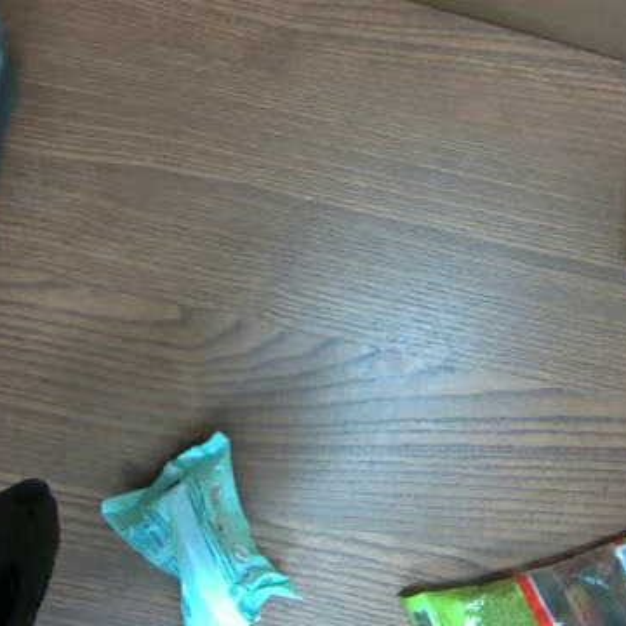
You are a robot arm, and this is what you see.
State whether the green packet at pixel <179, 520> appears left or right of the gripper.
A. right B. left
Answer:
B.
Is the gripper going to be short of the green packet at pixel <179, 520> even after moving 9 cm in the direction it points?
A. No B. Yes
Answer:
B.
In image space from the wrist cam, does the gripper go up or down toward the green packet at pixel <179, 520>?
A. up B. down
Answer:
B.
